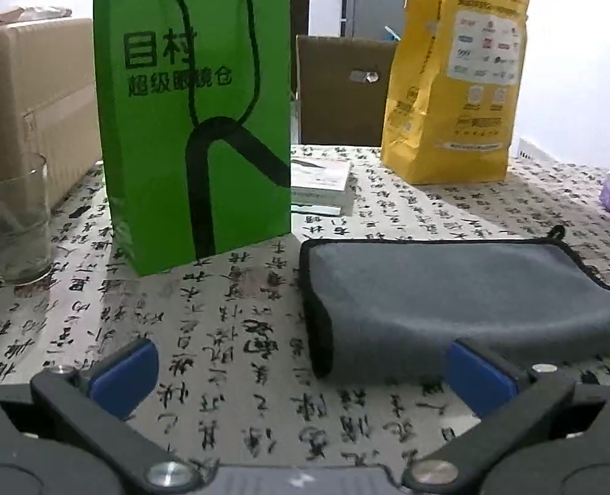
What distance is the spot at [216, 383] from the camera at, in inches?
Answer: 11.4
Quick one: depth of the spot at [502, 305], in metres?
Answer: 0.337
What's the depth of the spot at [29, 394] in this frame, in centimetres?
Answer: 8.3
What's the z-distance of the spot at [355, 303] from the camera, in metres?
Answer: 0.336
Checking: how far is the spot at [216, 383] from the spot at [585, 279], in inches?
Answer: 13.7
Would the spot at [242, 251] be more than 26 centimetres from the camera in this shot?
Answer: yes
